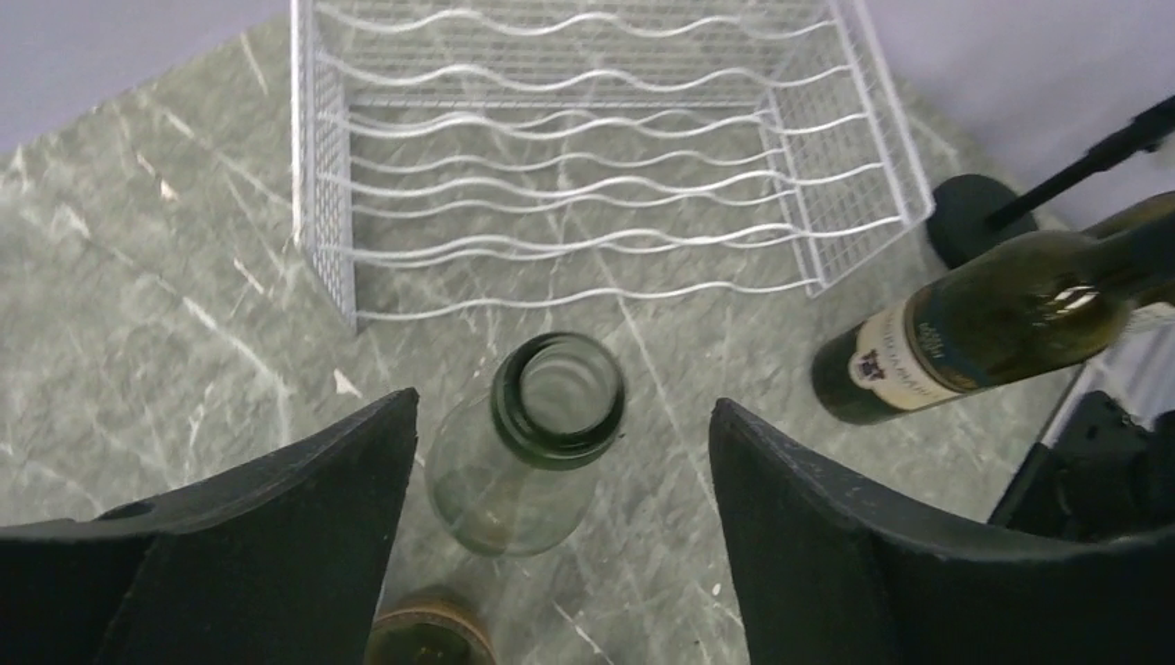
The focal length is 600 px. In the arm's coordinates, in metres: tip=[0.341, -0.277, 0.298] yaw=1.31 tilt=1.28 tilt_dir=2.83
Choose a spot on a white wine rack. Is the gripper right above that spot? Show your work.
White wine rack: pixel (467, 96)
Spot straight below the gripper: (561, 406)
Gap right in the picture ≈ -0.051 m
Gap up in the picture ≈ 0.335 m
Picture right, in the arm's axes = (cos(yaw), sin(yaw)) = (cos(1.31), sin(1.31)) = (0.258, 0.966)
Picture up, in the arm's axes = (-sin(yaw), cos(yaw)) = (-0.966, 0.258)
Move = gap right * picture right + gap up * picture up = -0.051 * (0.258, 0.966) + 0.335 * (-0.966, 0.258) = (-0.337, 0.037) m
Target = tip + move = (0.341, -0.277) + (-0.337, 0.037) = (0.004, -0.240) m
Length of the move = sqrt((-0.337)^2 + 0.037^2) = 0.339 m
Lined up (within 0.02 m)? 0.339 >= 0.02, so no
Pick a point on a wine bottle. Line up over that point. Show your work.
Wine bottle: pixel (1156, 297)
Spot straight below the gripper: (561, 406)
Gap right in the picture ≈ 0.289 m
Gap up in the picture ≈ 0.086 m
Picture right, in the arm's axes = (cos(yaw), sin(yaw)) = (cos(1.31), sin(1.31)) = (0.258, 0.966)
Picture up, in the arm's axes = (-sin(yaw), cos(yaw)) = (-0.966, 0.258)
Move = gap right * picture right + gap up * picture up = 0.289 * (0.258, 0.966) + 0.086 * (-0.966, 0.258) = (-0.009, 0.301) m
Target = tip + move = (0.341, -0.277) + (-0.009, 0.301) = (0.332, 0.024) m
Length of the move = sqrt((-0.009)^2 + 0.301^2) = 0.301 m
Lined up before moving (within 0.02 m)? 0.301 >= 0.02, so no
